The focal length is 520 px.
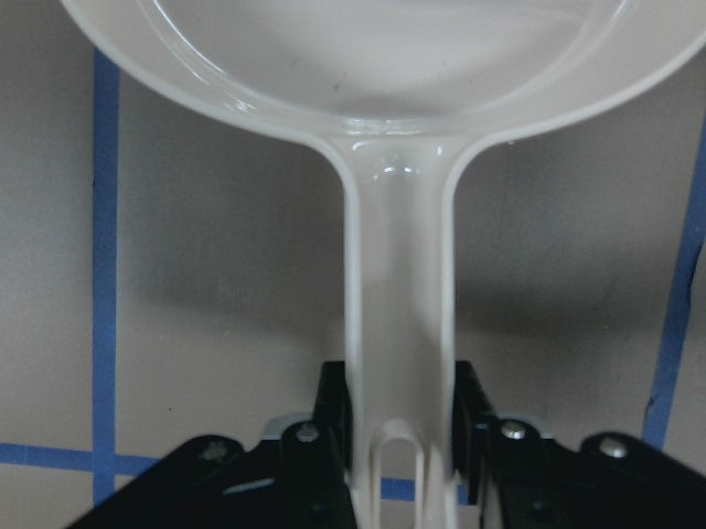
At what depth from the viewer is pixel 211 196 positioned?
8.09 inches

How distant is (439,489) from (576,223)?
120 millimetres

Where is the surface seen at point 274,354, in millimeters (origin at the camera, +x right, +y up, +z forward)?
(-37, -38, 216)

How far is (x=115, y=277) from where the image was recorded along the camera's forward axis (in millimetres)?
211

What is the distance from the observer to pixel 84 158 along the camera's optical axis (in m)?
0.203

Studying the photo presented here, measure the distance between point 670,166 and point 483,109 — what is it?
7.8 cm

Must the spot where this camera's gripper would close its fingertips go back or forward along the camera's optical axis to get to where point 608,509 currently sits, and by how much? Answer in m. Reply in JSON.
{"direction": "back", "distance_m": 0.060}

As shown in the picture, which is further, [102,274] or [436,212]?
[102,274]

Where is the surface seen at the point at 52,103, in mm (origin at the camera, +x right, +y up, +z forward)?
(-120, 63, 200)

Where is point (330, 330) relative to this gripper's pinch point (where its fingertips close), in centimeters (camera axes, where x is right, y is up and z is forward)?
(-2.5, 1.1, 5.5)

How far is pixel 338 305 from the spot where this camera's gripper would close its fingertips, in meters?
0.061

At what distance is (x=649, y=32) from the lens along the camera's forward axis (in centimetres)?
17.6

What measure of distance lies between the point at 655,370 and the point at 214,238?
19.2cm

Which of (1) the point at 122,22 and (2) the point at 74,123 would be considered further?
(2) the point at 74,123

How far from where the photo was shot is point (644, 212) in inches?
8.13

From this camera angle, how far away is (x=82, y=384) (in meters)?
0.218

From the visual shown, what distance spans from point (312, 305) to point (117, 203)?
8.8cm

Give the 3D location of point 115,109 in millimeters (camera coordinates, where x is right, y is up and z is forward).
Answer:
(-96, 60, 200)

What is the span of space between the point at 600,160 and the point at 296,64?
0.124m

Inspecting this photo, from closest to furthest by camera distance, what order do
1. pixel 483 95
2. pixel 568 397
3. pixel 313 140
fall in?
pixel 313 140
pixel 483 95
pixel 568 397

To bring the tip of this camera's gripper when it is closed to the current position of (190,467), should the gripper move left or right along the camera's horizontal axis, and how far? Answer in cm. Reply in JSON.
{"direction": "left", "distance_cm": 4.4}

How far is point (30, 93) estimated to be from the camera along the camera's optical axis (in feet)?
0.654

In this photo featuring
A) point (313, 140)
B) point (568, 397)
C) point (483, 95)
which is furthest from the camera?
point (568, 397)

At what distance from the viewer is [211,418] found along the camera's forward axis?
22.0cm

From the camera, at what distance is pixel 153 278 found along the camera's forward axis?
0.211 m

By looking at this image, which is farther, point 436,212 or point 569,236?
point 569,236

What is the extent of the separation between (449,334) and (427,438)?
0.031 metres
